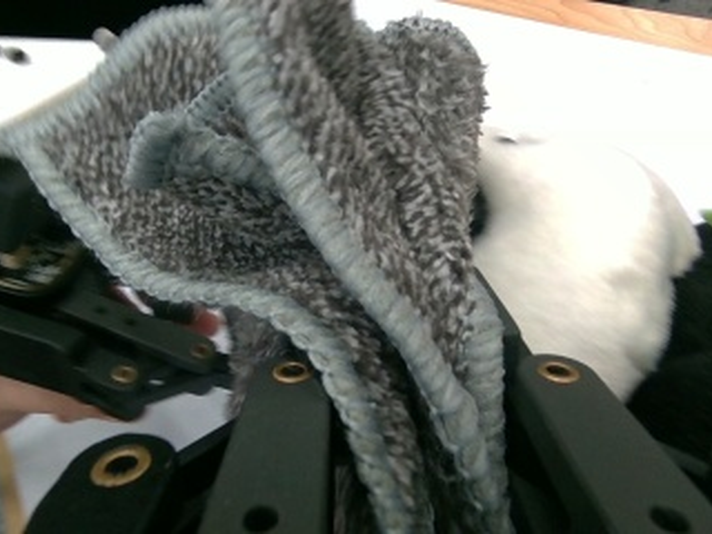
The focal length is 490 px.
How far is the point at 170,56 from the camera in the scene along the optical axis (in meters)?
0.09

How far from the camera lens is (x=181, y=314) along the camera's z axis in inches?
6.81

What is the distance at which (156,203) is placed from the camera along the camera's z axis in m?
0.09

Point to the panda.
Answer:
[577,256]

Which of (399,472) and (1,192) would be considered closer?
(399,472)

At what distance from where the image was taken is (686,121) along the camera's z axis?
0.29 metres

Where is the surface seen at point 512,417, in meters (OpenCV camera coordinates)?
(0.024, 0.023, 0.074)

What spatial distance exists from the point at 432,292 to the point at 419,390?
0.01 metres

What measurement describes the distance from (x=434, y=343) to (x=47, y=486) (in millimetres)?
322

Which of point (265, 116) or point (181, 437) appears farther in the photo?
point (181, 437)

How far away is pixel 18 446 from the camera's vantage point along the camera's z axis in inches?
12.58

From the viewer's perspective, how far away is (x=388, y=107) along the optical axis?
0.08 m

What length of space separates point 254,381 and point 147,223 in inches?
1.48

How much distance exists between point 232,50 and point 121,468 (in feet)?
0.20

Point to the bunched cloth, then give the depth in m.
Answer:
(332, 201), 0.073 m

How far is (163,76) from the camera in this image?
0.290 ft

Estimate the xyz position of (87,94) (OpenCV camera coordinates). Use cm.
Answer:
(-4.9, -3.2, 8.8)

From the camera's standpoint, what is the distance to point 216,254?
89mm

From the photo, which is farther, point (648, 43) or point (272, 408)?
point (648, 43)
